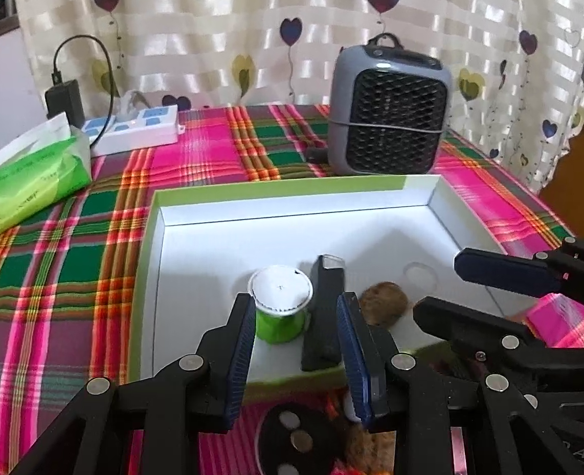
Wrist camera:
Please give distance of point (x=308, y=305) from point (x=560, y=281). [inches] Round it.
5

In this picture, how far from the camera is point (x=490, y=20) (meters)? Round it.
0.43

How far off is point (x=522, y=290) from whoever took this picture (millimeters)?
126

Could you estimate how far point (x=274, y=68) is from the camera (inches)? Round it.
17

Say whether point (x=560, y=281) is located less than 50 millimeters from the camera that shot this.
no

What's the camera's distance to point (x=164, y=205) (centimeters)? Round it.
22

